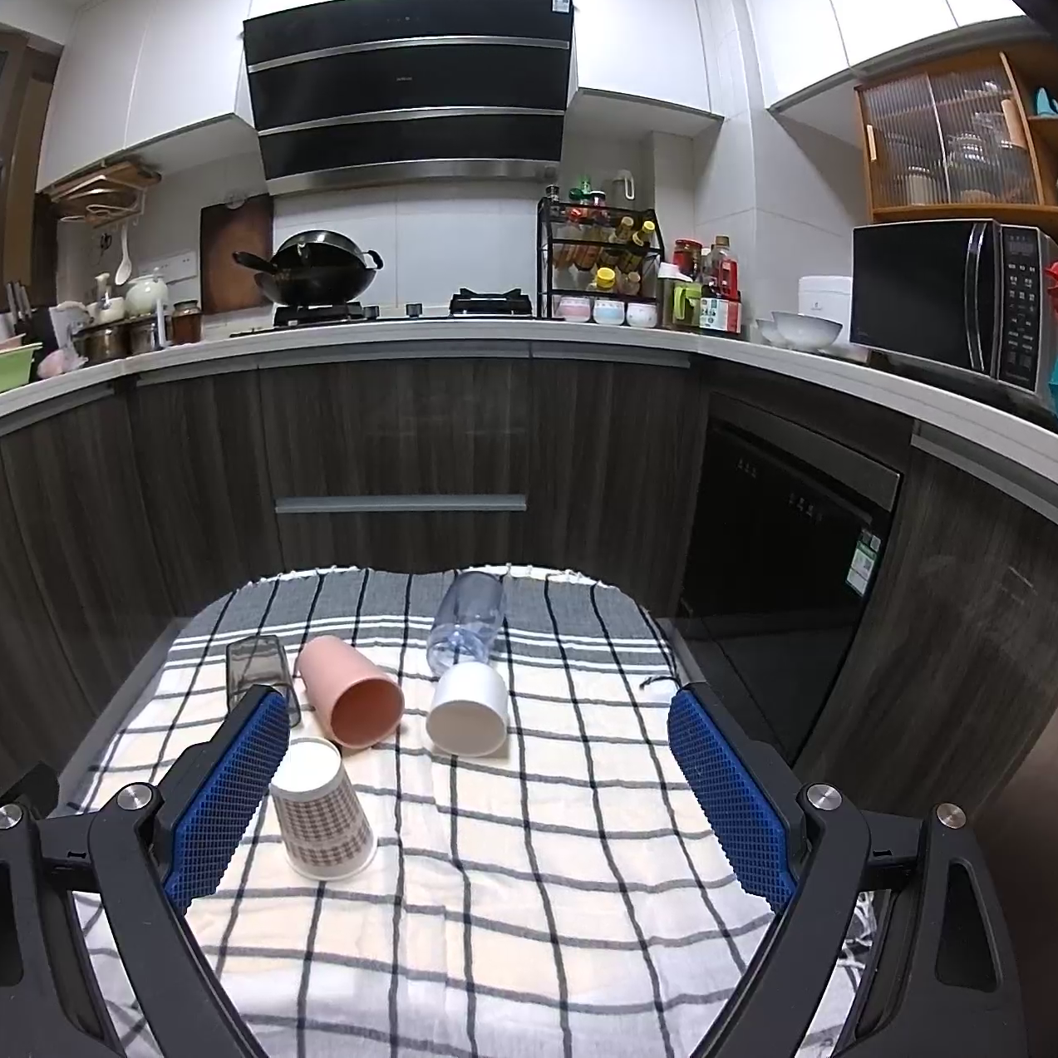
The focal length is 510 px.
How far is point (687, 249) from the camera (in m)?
1.191
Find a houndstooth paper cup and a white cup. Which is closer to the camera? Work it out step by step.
Houndstooth paper cup: pixel (325, 823), depth ≈ 28.4 cm
White cup: pixel (468, 714), depth ≈ 40.2 cm
Comparison: 28.4 < 40.2
Closer to the camera: houndstooth paper cup
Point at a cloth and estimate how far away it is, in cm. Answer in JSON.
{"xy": [546, 898], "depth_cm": 29.1}
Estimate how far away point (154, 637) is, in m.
1.174
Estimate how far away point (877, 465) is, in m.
0.507
